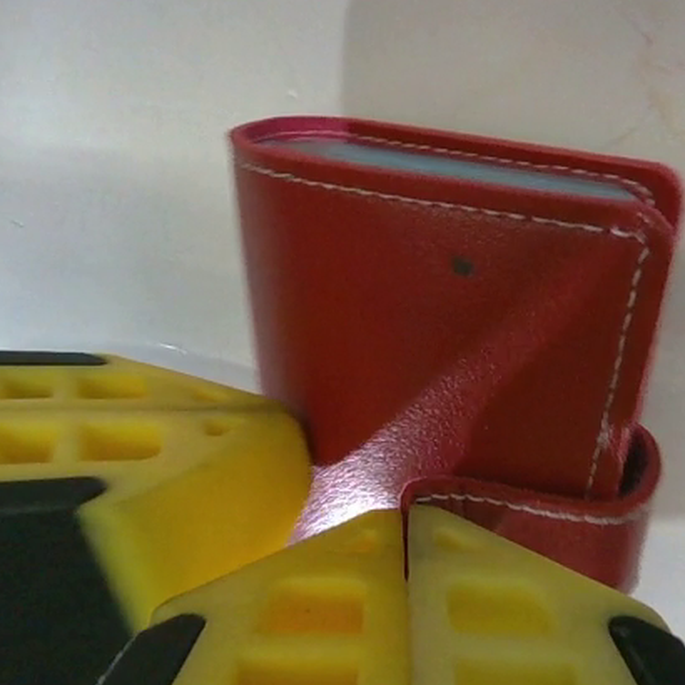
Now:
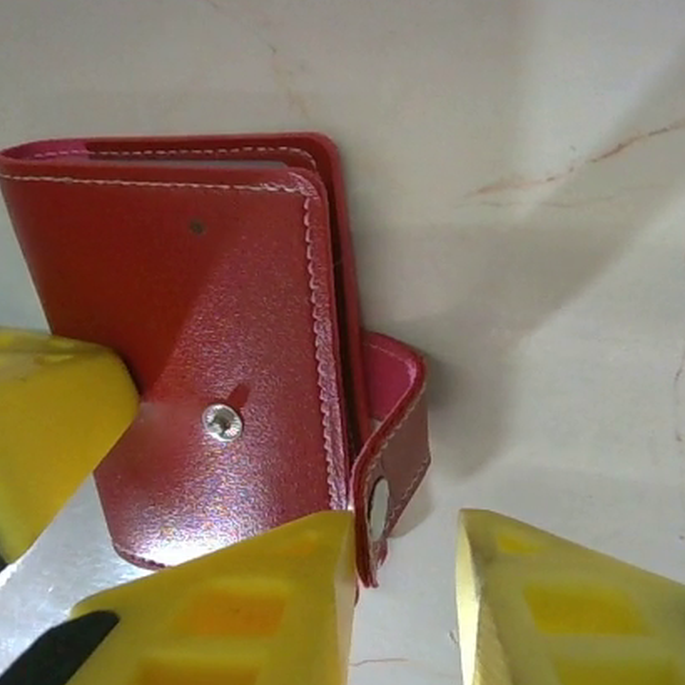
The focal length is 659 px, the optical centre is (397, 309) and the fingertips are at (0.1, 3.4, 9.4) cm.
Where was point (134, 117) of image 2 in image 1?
[429, 99]
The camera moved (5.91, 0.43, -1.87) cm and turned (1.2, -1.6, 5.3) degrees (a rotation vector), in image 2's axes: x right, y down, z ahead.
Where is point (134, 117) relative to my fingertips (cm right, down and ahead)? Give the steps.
Same point in image 1: (429, 99)
Lens distortion: small
Without the rotation = (429, 99) rotated by (-1.2, 1.6, -5.3) degrees = (428, 111)
Shift in x = 428 - 134 = 294 px
Pixels from centre = 428 - 397 = 31 px
Depth = (focal length × move right - pixels from centre × move ahead) / shift = (659 × 5.91 - 31 × (-1.87)) / 294 = (3894.69 - (-57.97)) / 294 = 3952.66 / 294 = 13.4 cm
Right of the camera = (x - centre x) × depth / focal length = (134 - 397) × 13.4 / 659 = -5.3 cm
Down from the camera = (y - centre y) × depth / focal length = (117 - 309) × 13.4 / 659 = -3.9 cm
Offset = (right, down, depth) - fingertips = (-5.3, -3.9, 13.4) - (0.1, 3.4, 9.4) = (-5.4, -7.3, 4.0) cm
Between the fingers? no
